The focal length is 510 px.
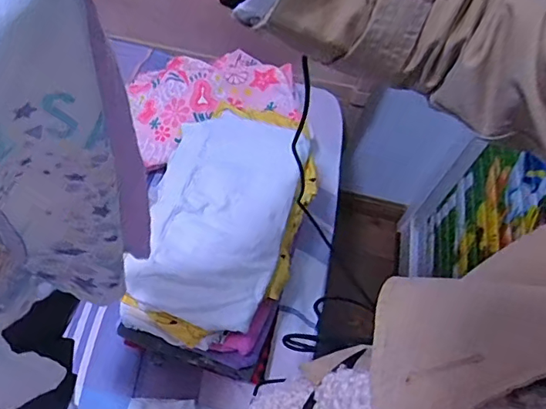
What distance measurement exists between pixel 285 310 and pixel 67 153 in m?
0.64

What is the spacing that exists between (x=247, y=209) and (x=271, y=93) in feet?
1.10

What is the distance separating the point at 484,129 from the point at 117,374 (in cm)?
68.6

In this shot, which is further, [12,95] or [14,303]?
[14,303]

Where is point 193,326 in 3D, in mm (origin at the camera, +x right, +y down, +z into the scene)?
(-106, 162, 662)

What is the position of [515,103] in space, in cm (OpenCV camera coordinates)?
(13.8, -5.8, 32.1)

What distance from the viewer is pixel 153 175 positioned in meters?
1.01

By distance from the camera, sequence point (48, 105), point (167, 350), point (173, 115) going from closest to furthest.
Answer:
point (48, 105)
point (167, 350)
point (173, 115)

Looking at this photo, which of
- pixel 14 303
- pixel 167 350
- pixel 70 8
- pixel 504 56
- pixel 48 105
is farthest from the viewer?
pixel 167 350

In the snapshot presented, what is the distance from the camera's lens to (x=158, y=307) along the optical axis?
66.1cm

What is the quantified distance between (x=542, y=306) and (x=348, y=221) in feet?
4.79

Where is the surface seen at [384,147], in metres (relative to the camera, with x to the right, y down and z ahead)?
(0.291, -0.149, 1.425)

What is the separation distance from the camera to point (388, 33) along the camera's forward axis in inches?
12.70

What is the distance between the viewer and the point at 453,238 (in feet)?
4.37

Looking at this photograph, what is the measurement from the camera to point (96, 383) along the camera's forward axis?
0.78 meters

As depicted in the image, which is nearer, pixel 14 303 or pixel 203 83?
pixel 14 303

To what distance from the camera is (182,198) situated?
76.2 cm

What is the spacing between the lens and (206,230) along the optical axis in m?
0.75

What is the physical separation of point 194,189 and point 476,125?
49.6cm

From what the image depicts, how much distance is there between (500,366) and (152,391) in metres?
0.71

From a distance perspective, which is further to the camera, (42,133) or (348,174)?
(348,174)

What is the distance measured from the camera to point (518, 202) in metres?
1.11

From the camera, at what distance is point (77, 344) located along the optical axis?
0.80m
